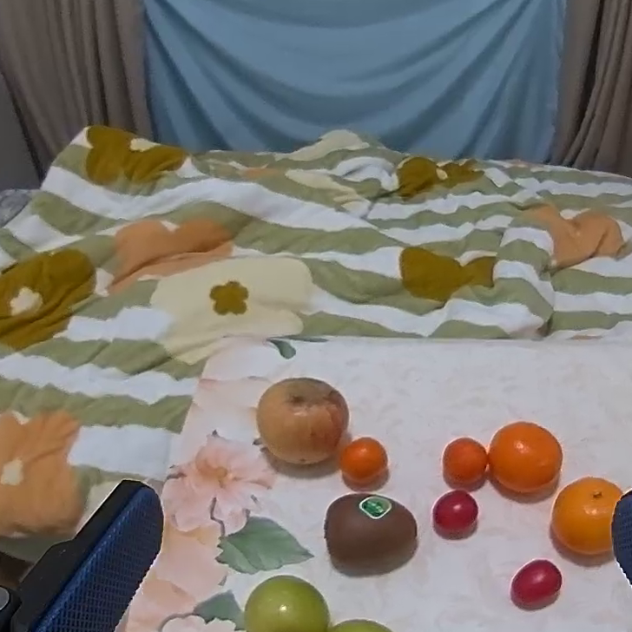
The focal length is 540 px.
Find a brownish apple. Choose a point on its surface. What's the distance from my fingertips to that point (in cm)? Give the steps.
Where the fingertips would meet: pixel (387, 474), depth ≈ 13.1 cm
Brownish apple: pixel (304, 416), depth ≈ 38.8 cm
Forward = object depth − fingertip depth = 38.8 − 13.1 = 25.7 cm
Right of the fingertips ≈ -6.2 cm
Down from the fingertips ≈ 2.5 cm
Distance = √(forward² + right² + down²) = √(25.7² + (-6.2)² + 2.5²) = 26.6 cm
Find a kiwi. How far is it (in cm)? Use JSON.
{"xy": [371, 533], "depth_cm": 33.6}
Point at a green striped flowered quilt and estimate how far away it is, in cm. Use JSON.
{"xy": [34, 372], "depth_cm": 75.0}
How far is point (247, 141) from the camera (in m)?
1.613
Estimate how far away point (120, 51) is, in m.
1.235
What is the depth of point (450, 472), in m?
0.399
